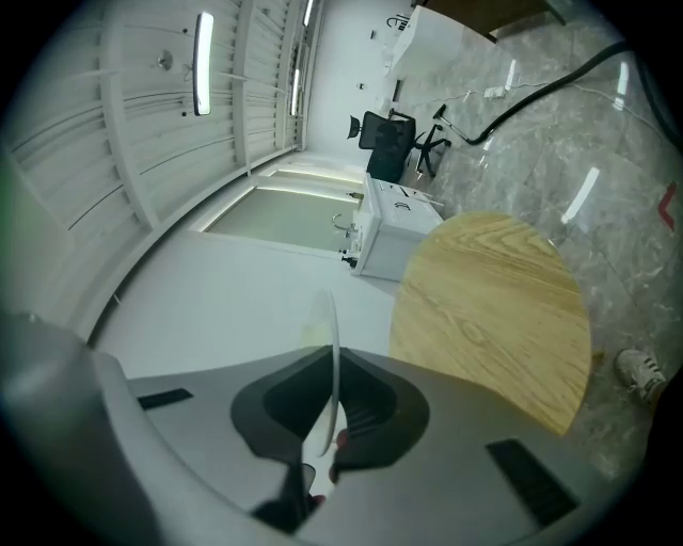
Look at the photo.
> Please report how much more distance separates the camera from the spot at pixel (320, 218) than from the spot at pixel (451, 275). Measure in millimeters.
1628 mm
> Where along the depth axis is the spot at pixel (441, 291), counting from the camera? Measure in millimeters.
339 mm
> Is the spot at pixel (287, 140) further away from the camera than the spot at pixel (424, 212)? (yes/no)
yes
